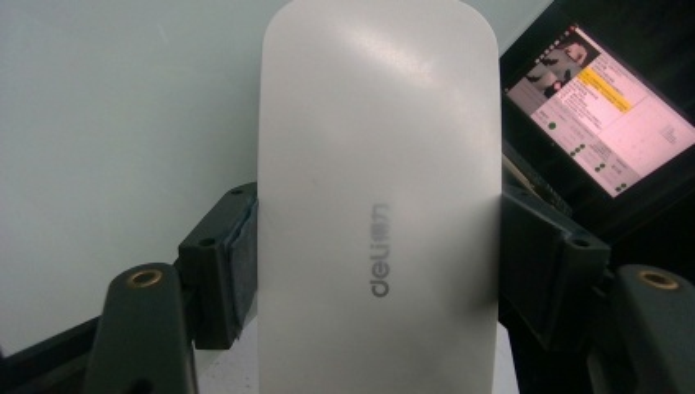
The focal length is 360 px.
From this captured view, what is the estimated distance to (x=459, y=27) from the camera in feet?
0.30

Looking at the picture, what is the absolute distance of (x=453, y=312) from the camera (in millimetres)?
88

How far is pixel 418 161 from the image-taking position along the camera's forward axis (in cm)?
8.9

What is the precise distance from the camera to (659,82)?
1262 millimetres

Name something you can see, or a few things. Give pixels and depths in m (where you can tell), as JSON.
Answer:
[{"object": "eraser", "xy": [377, 187], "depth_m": 0.088}, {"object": "board", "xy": [123, 138]}, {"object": "lit screen", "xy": [608, 107], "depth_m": 1.317}]

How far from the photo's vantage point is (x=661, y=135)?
4.105ft

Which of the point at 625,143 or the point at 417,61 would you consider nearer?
the point at 417,61

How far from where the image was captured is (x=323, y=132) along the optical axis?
3.50 inches

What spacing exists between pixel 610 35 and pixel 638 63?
142 mm

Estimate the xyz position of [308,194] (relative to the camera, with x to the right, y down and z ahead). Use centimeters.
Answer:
(-0.9, -0.1, 8.8)

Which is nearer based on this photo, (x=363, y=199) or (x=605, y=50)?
(x=363, y=199)

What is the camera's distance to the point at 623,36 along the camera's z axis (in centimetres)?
129.8

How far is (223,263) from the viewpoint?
70mm

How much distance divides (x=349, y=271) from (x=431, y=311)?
0.02 meters

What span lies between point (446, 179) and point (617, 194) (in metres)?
1.57

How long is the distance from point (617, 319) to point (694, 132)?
5.387ft

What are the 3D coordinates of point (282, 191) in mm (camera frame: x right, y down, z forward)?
(-16, -1, 88)

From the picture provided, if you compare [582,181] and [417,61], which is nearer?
[417,61]
